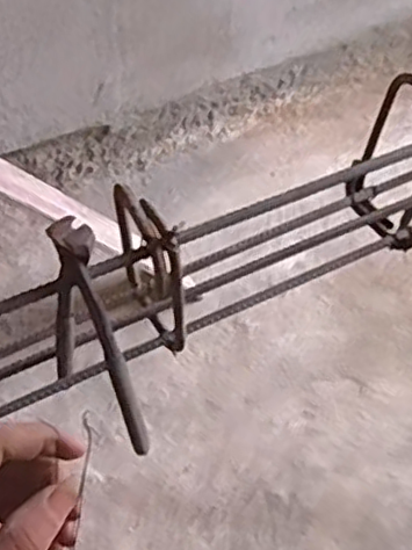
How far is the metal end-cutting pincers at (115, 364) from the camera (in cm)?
56.8
